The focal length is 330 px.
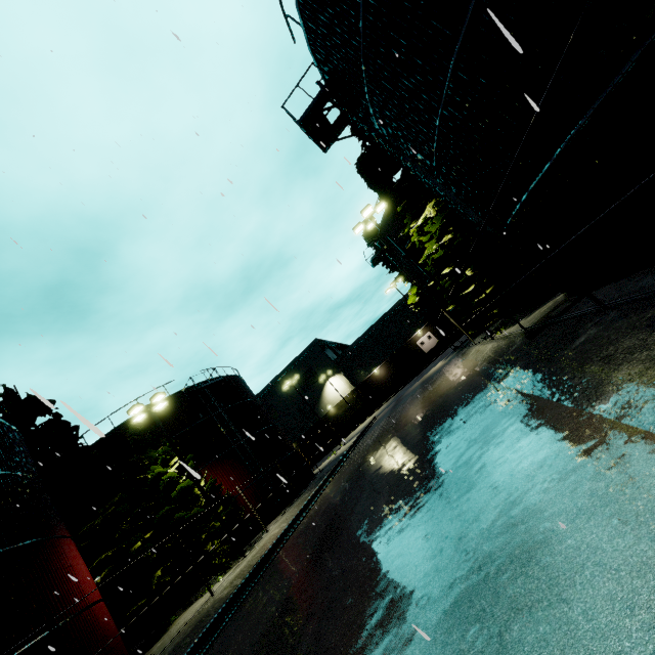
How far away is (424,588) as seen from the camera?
11.4 ft

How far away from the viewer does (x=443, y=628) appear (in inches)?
110

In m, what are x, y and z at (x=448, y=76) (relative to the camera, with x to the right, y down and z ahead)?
(2.85, -5.90, 7.70)

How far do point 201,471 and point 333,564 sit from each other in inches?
809

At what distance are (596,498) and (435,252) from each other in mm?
19204

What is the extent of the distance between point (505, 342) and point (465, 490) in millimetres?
9776

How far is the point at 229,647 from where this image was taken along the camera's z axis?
6.71m

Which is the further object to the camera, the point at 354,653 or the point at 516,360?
the point at 516,360

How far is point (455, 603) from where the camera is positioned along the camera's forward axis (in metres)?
2.94

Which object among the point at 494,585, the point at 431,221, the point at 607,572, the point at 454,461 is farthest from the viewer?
the point at 431,221

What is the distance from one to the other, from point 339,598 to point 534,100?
962 centimetres

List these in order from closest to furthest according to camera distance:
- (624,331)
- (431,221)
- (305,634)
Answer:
(305,634) < (624,331) < (431,221)

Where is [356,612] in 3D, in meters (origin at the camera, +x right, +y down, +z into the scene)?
(0.36, 3.57, 4.10)

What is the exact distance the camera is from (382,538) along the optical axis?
5523 millimetres

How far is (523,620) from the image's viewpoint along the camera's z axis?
7.54 feet

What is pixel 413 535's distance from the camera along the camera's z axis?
472cm

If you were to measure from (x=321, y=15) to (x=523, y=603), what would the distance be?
1359 centimetres

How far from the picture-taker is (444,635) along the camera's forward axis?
2721 mm

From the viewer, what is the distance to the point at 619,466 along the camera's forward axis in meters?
2.86

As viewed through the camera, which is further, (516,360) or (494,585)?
(516,360)

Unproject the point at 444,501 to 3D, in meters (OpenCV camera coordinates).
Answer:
(1.76, 2.62, 4.91)

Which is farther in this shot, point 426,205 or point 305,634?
point 426,205

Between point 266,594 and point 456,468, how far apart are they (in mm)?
6077
